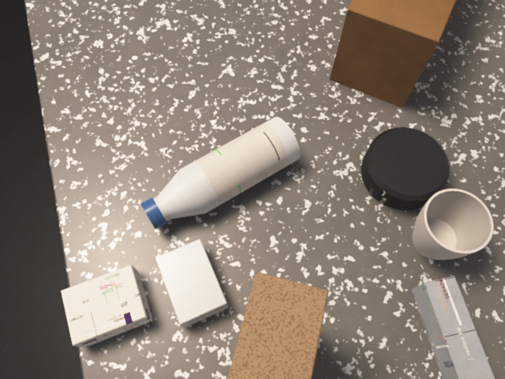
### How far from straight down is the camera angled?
23 degrees

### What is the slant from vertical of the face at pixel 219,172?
73 degrees

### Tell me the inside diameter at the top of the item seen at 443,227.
57mm

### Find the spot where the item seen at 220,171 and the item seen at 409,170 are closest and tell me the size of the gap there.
69mm

